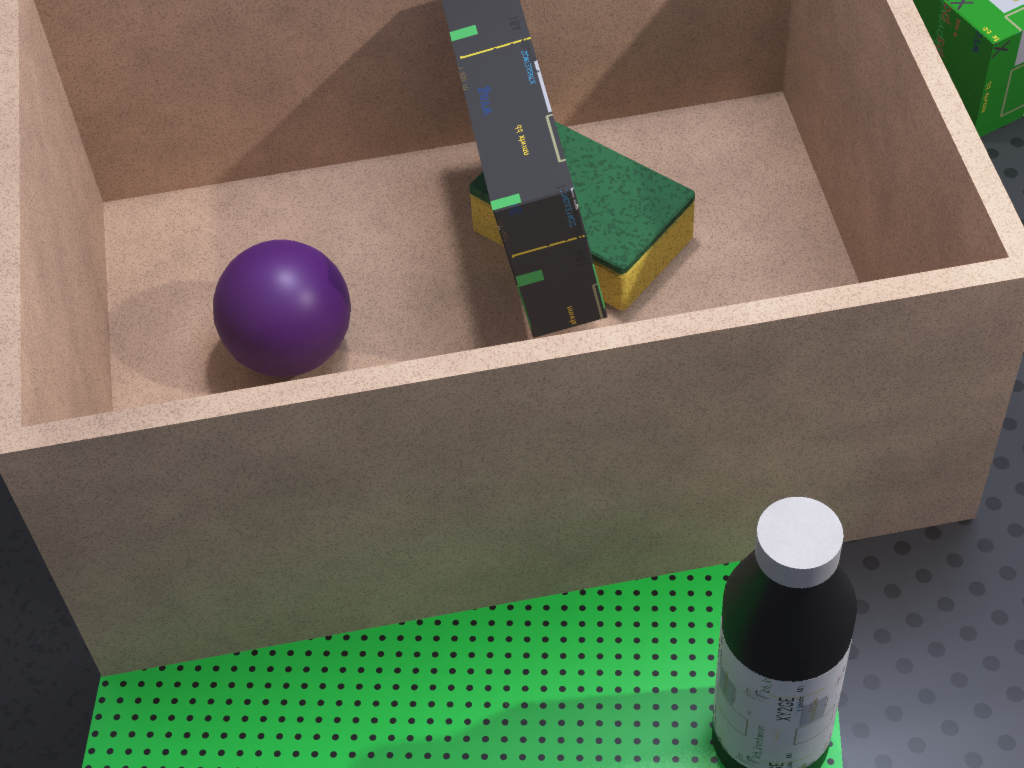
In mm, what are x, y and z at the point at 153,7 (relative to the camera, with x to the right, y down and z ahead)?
(-175, -183, 851)

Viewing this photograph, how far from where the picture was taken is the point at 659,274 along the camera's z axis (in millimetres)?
894

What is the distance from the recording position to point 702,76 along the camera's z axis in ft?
3.122

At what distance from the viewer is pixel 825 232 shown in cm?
90.6

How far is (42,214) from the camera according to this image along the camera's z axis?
29.98 inches

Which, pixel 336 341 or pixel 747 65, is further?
pixel 747 65

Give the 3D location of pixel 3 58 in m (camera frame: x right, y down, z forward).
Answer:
(-0.224, -0.144, 0.770)

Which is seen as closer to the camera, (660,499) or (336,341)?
(660,499)

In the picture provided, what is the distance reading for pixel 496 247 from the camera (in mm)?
911

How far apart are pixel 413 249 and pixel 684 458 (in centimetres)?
25.1

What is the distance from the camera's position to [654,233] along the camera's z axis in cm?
86.5

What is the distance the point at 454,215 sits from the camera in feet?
3.040

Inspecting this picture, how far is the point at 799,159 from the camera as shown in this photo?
938 millimetres

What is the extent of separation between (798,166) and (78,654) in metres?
1.147

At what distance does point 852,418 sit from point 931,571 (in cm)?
10.7

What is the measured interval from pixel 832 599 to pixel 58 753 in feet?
4.261

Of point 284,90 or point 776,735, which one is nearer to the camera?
point 776,735
